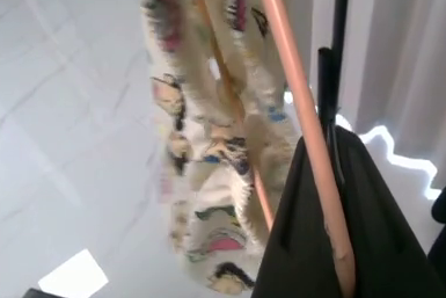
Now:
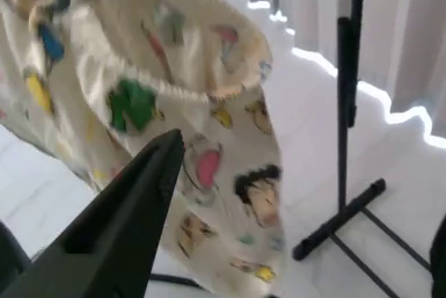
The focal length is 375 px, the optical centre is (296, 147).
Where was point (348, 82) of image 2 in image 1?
[323, 115]
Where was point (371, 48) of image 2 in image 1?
hidden
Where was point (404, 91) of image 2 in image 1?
[366, 111]
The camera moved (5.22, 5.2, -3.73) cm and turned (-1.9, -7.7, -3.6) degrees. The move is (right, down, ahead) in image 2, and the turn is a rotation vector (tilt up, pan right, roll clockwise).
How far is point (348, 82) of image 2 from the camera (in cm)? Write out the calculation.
Same point in image 1: (323, 115)
Lens distortion: small
With the camera's turn undone = (323, 115) rotated by (1.9, 7.7, 3.6) degrees = (377, 105)
Disparity in x = 377 − 348 = 29 px
Pixels from centre = 377 − 296 = 81 px
Depth = (focal length × move right − pixels from centre × move ahead) ÷ disparity = (375 × 5.22 − 81 × (-3.73)) ÷ 29 = (1957.5 − (-302.13)) ÷ 29 = 2259.63 ÷ 29 = 77.9 cm
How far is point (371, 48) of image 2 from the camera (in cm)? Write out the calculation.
Same point in image 1: hidden, so can't triangulate
Estimated depth ≈ 138.6 cm
